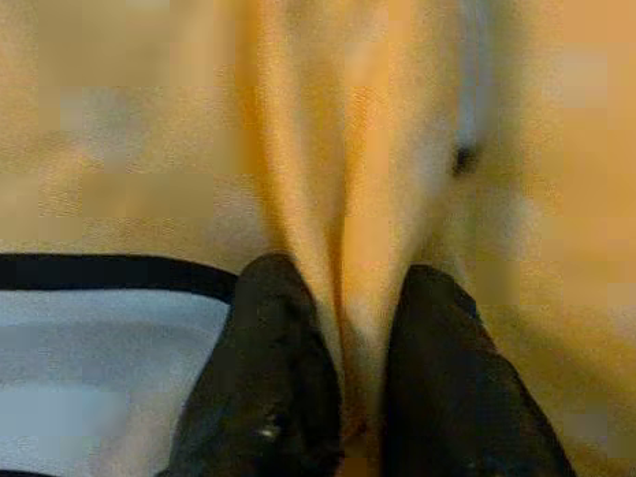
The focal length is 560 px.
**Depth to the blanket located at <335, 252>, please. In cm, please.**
8.2 centimetres

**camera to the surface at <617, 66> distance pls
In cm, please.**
8.9 centimetres

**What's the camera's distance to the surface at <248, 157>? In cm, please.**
8.7 centimetres

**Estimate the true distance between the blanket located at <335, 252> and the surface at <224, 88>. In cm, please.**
3.0 centimetres

